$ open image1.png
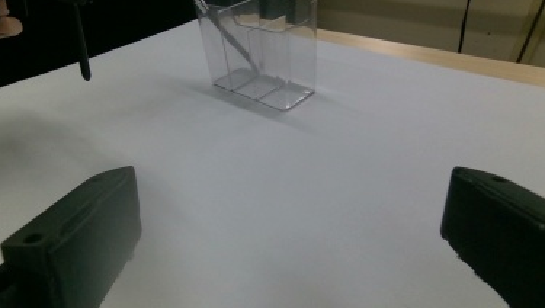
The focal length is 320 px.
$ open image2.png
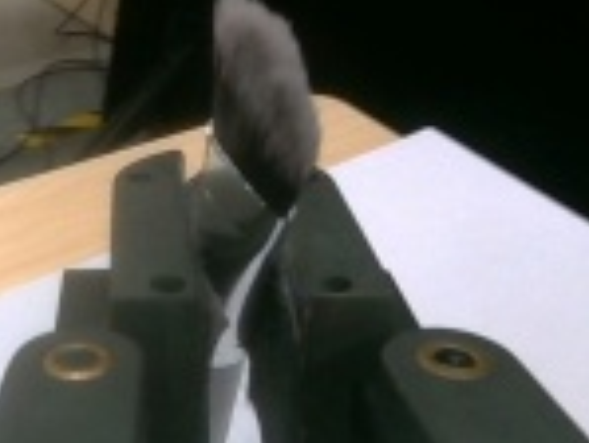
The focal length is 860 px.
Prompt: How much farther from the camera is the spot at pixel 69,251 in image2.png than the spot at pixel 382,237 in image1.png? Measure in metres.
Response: 0.284

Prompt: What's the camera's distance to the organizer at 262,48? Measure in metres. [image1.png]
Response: 0.308

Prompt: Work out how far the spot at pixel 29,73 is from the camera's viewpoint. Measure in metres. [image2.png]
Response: 2.020

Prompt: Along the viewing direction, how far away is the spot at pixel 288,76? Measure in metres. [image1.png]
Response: 0.320

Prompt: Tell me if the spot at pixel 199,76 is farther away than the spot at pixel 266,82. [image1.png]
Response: Yes

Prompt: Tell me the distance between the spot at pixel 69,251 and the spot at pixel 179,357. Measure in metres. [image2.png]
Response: 0.434

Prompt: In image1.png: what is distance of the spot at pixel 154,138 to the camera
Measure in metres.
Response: 0.321

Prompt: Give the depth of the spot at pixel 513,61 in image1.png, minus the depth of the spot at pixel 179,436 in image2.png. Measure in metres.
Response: 1.178

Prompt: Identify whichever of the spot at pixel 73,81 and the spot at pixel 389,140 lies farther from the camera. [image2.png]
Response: spot at pixel 73,81

